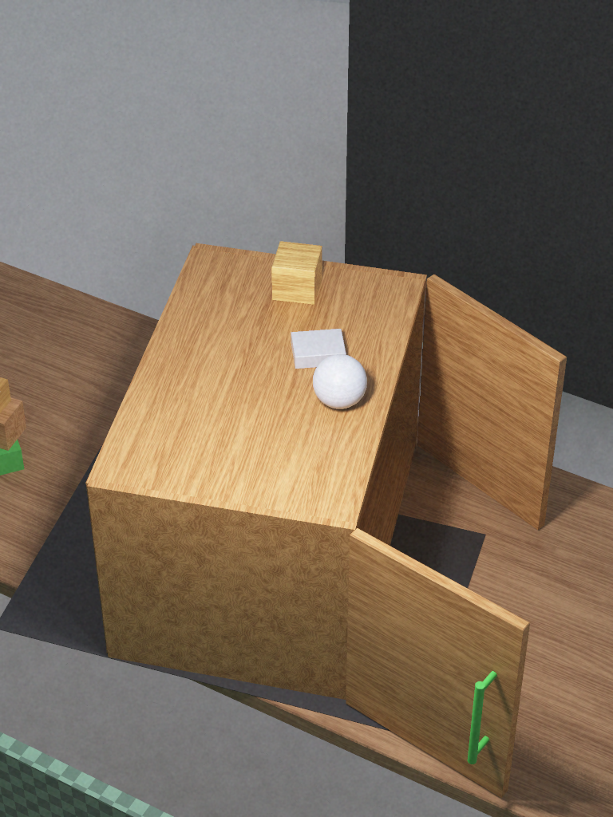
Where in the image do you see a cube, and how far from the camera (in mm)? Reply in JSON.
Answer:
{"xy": [297, 272], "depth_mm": 2253}

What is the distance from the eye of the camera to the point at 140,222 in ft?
14.269

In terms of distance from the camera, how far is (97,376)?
265.5 centimetres

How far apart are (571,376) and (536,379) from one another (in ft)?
5.296

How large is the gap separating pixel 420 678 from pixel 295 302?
535mm

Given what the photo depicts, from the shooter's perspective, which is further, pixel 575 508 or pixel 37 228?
pixel 37 228

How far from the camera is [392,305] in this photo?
2.285 meters

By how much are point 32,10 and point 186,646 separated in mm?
3328

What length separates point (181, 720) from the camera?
3.221m

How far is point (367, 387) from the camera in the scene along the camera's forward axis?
2.167 meters

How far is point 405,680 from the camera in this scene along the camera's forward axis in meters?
2.078

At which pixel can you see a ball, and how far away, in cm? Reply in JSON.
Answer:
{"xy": [339, 381], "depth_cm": 209.1}

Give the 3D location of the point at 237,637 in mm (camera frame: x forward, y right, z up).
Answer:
(2165, -86, -285)

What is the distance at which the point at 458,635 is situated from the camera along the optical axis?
1.959 meters

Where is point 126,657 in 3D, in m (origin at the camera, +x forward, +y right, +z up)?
(2.244, -0.232, -0.322)

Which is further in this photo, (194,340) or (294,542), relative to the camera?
(194,340)

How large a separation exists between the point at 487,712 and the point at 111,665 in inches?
56.64

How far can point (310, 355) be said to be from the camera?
85.84 inches

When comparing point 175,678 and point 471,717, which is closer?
point 471,717
